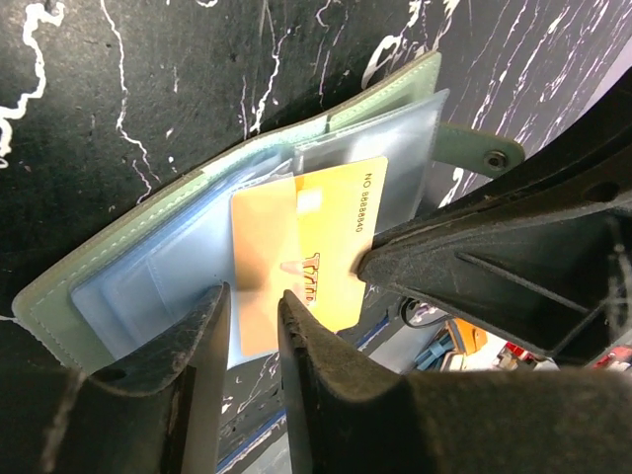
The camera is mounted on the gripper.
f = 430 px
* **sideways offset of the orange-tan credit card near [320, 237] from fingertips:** 1 inch right
